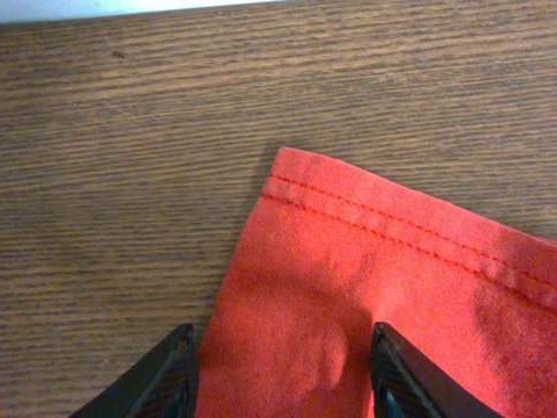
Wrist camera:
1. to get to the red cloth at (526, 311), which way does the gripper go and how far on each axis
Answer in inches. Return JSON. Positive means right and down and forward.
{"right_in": 2.5, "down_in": -0.2, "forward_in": 0.2}
